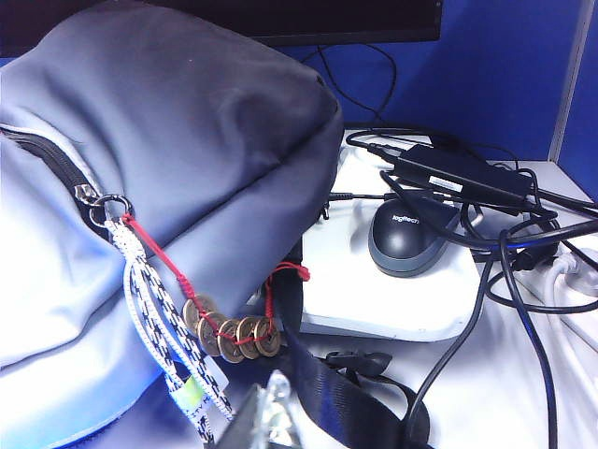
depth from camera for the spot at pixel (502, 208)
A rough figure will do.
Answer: 40 centimetres
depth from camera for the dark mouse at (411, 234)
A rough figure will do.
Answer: 31 centimetres
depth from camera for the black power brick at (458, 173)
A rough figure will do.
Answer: 43 centimetres
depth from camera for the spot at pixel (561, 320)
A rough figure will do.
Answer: 32 centimetres
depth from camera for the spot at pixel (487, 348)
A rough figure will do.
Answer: 30 centimetres
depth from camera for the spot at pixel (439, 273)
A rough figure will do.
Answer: 31 centimetres
